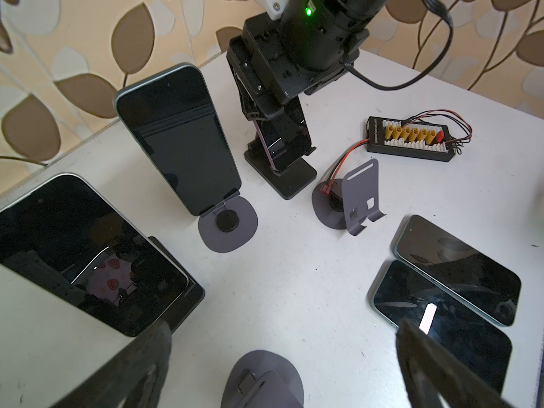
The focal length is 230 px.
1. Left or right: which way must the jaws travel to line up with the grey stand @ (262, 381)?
left
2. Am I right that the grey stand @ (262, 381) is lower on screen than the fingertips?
yes
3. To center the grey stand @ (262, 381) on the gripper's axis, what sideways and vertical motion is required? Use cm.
1 centimetre to the left, 8 centimetres down
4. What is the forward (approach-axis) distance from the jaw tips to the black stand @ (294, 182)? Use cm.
roughly 27 centimetres
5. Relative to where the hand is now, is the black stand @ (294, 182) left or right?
right
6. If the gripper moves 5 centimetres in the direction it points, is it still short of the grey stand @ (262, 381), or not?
no
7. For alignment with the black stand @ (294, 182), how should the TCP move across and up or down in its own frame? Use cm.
2 centimetres to the right, 5 centimetres down
